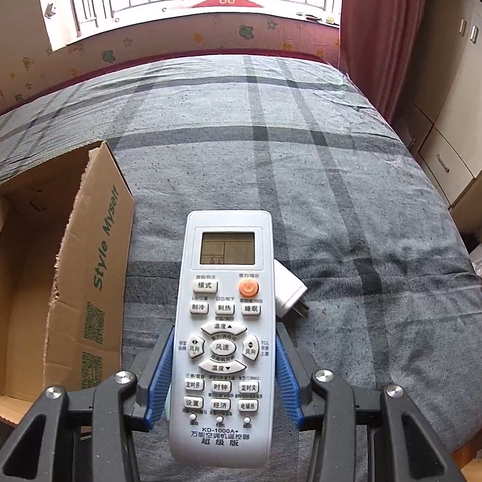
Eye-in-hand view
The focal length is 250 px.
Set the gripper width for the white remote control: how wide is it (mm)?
43 mm
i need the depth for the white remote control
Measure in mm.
95 mm
